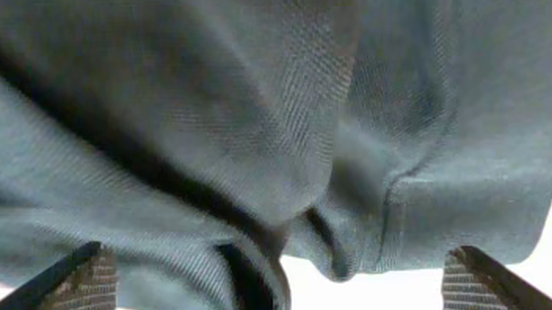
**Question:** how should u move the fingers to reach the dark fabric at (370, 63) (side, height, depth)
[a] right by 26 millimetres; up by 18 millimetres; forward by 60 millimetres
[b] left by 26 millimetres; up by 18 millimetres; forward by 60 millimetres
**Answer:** a

